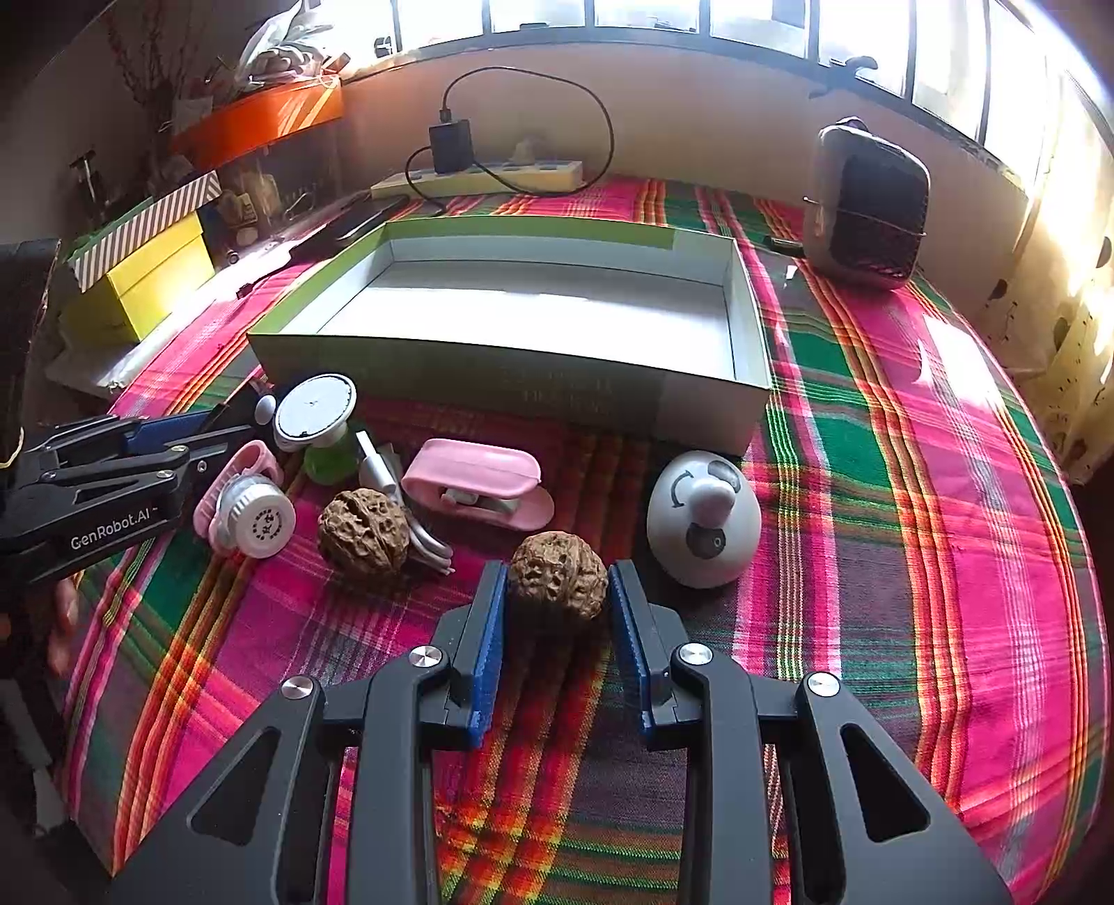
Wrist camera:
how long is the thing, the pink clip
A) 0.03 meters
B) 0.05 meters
B)
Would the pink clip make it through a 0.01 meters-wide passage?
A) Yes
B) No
B)
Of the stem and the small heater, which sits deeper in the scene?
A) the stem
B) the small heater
B)
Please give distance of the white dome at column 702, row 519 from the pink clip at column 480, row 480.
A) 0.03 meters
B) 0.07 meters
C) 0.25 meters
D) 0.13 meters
B)
